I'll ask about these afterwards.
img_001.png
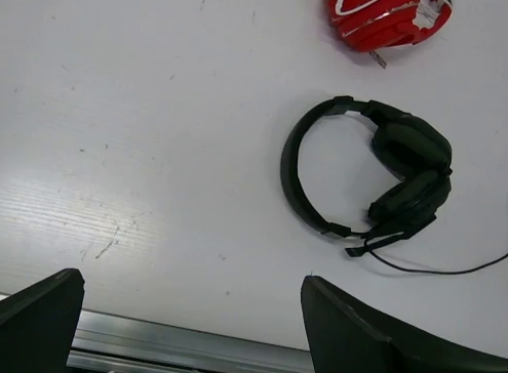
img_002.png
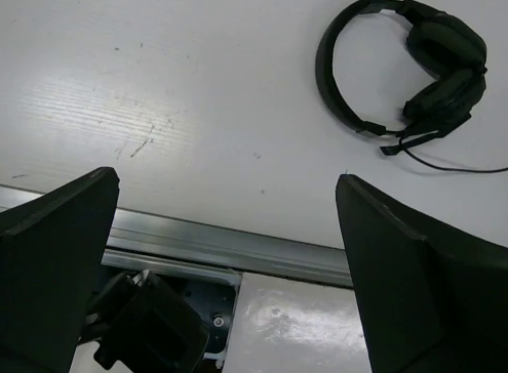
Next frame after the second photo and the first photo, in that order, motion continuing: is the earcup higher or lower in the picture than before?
lower
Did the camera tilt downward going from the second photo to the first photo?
no
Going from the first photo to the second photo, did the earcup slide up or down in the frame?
up
